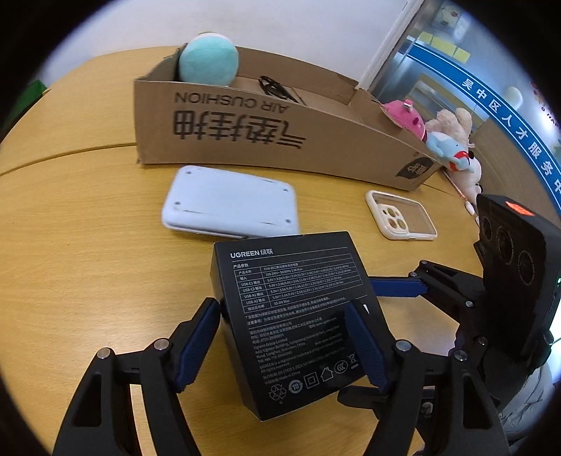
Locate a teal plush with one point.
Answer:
(210,59)

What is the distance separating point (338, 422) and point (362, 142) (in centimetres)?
27.6

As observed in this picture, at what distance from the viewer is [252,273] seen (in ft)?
0.387

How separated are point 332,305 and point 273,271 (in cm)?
4.2

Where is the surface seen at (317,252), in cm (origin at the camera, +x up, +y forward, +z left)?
(-0.6, 14.2, -2.3)

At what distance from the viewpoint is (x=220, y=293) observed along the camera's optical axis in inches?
4.48

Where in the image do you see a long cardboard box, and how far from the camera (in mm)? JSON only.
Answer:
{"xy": [280, 129], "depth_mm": 186}

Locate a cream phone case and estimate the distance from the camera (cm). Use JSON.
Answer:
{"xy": [399, 221], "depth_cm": 25.9}

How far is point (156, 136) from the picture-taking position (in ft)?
0.500

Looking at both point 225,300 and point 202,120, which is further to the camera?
point 202,120

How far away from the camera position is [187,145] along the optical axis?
6.80 inches

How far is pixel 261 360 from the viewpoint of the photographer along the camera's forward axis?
9.7 cm

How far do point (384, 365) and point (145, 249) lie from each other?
16.8cm

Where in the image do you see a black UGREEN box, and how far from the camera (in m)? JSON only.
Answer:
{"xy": [291, 315], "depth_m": 0.114}

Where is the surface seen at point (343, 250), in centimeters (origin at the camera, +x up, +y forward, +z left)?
(-0.5, 15.0, -4.4)

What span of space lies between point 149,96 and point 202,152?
81 millimetres

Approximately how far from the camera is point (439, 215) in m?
0.359

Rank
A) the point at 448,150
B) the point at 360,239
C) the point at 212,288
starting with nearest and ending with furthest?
the point at 212,288
the point at 360,239
the point at 448,150

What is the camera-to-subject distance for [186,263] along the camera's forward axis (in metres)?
0.148

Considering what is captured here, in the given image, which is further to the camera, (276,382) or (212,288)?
(212,288)

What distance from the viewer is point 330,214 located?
22.9 centimetres
